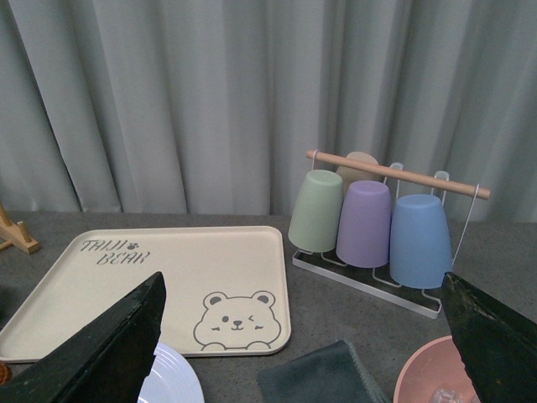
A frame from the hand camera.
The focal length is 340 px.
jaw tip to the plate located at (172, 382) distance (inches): 12.9
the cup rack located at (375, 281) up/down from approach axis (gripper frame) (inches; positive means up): -11.3
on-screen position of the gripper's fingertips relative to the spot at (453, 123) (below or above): below
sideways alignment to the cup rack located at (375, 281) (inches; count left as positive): -6.1
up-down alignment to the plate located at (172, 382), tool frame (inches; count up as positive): -10.8
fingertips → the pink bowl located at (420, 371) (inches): 11.4
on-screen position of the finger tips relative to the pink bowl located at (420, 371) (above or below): above
